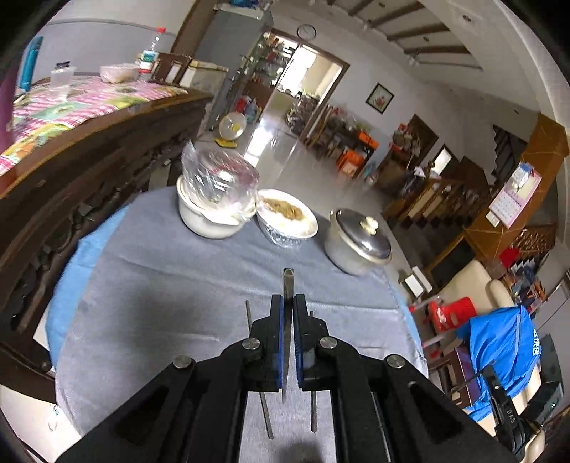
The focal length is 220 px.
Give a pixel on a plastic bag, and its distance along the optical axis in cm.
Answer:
(214, 199), 37.7 cm

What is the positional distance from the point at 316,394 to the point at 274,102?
5.167m

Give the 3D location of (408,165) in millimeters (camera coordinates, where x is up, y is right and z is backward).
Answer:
(1918, 2992, -4444)

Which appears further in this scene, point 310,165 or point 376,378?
point 310,165

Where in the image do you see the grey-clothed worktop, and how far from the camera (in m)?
(160, 285), 0.322 m

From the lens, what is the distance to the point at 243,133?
3.026 m

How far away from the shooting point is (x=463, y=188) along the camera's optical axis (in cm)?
261.3

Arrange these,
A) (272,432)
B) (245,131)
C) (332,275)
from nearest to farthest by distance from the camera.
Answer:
(272,432) → (332,275) → (245,131)

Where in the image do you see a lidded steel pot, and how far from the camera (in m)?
(356, 240), 0.536 m

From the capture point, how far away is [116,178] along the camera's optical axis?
13.26 inches

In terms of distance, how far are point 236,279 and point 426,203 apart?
3389 millimetres

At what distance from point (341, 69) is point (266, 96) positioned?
1646 mm

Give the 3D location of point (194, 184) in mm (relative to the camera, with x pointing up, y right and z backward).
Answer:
(111, -166, -368)

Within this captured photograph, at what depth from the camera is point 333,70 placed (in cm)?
343.0

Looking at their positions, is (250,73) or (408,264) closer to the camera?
(408,264)

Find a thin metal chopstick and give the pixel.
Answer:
(288, 285)

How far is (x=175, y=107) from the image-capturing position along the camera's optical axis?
0.435 m

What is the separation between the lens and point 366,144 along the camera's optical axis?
362.0 centimetres

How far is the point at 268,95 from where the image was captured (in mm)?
3645

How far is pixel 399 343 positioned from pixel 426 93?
17.686 ft

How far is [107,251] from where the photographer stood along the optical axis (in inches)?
11.71
